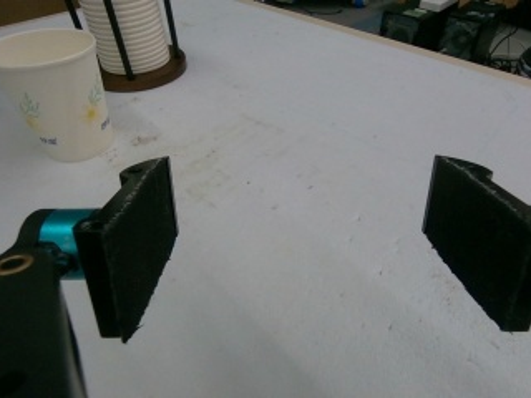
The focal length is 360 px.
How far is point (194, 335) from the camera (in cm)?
17.9
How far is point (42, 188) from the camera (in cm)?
26.0
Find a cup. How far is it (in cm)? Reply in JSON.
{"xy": [22, 55], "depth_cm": 26.7}
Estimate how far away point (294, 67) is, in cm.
40.7
